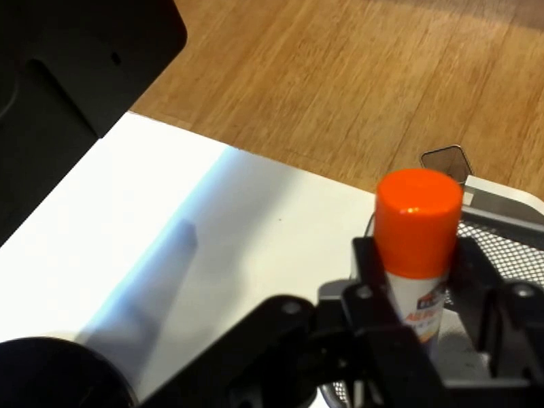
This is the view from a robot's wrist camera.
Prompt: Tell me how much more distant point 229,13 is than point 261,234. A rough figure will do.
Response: About 126 centimetres.

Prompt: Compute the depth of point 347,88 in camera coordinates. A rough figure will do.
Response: About 137 centimetres.

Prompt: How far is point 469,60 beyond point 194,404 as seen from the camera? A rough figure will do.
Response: About 123 centimetres.

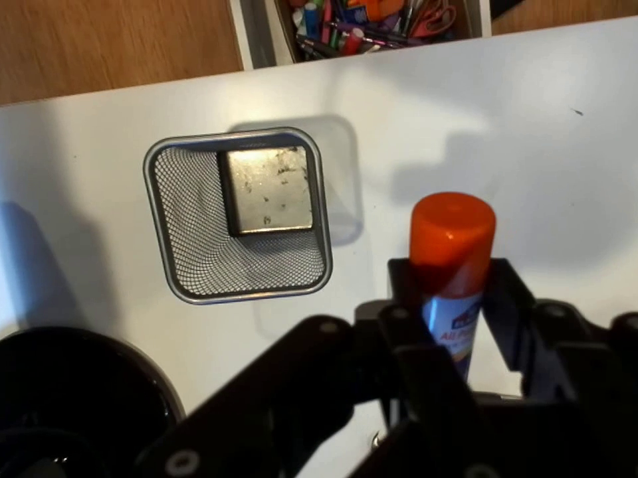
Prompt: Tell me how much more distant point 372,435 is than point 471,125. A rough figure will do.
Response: About 8 centimetres.

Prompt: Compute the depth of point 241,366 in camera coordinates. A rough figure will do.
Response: About 43 centimetres.

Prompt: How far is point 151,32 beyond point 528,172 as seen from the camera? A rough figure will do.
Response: About 70 centimetres.

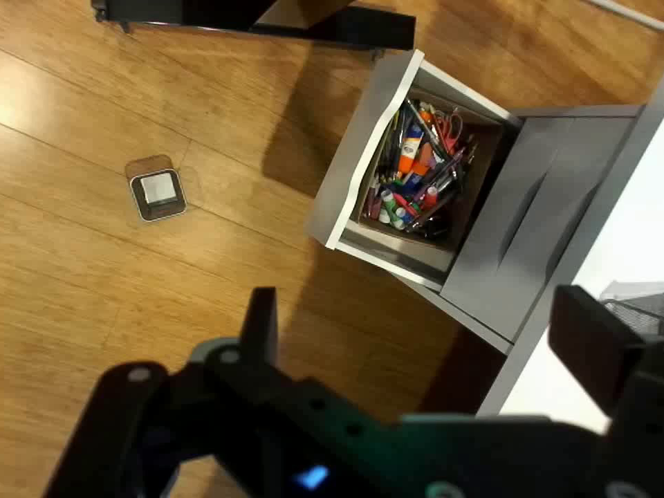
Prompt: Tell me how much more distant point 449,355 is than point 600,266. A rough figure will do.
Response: About 90 centimetres.

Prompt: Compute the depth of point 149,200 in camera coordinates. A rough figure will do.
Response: About 112 centimetres.

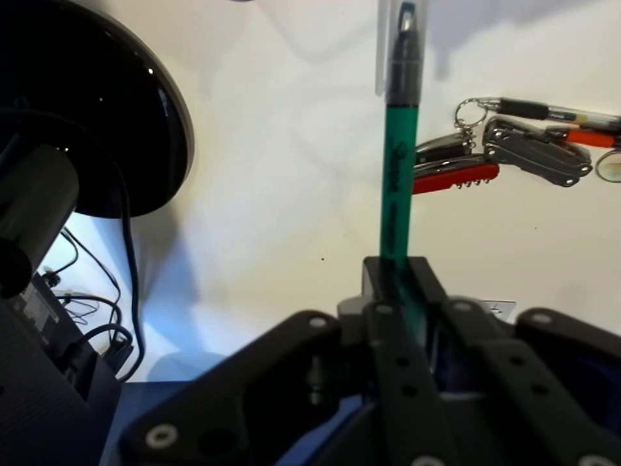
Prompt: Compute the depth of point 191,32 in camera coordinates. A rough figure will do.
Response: About 34 centimetres.

